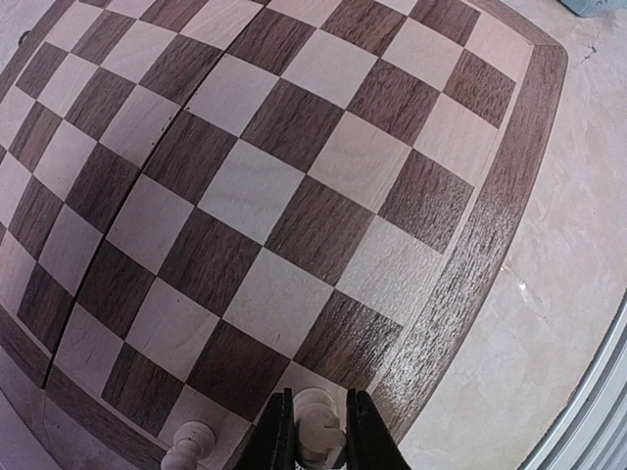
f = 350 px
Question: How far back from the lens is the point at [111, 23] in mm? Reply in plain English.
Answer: Roughly 134mm.

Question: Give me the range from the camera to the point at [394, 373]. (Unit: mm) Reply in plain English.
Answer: 120mm, roughly.

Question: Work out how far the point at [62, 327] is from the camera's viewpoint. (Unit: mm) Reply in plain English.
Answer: I'd estimate 118mm.

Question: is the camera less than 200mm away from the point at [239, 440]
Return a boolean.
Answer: true

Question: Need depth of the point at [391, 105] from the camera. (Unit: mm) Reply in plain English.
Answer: 130mm, roughly.

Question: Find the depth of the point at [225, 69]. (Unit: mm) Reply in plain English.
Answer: It's about 130mm away.

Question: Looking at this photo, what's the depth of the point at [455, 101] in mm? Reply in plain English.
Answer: It's about 131mm away.

